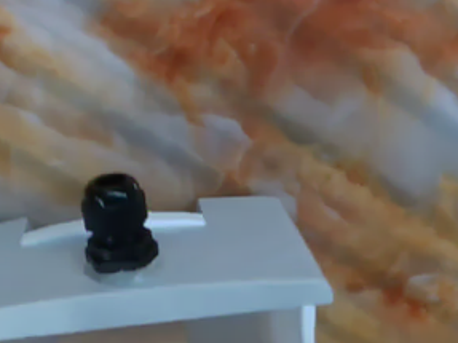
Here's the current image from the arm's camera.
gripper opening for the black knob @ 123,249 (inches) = 1
